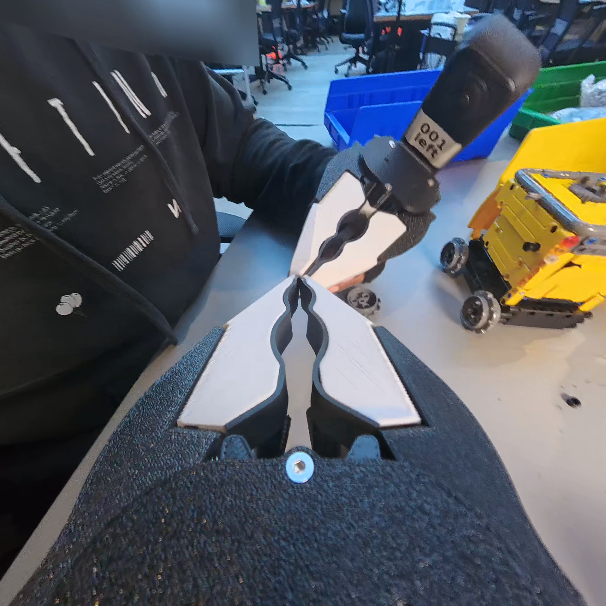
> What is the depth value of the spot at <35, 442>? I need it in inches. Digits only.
7.7
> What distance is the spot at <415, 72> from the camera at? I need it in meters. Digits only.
0.526
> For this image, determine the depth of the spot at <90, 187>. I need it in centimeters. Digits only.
18.9
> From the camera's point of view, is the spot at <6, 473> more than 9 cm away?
yes
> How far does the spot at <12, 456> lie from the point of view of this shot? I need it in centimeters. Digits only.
19.1
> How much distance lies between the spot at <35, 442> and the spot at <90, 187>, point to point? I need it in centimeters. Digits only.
19.8
